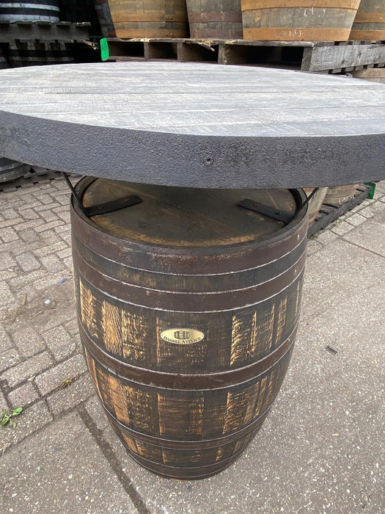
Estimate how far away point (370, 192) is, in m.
4.39
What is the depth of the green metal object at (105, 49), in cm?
305.5
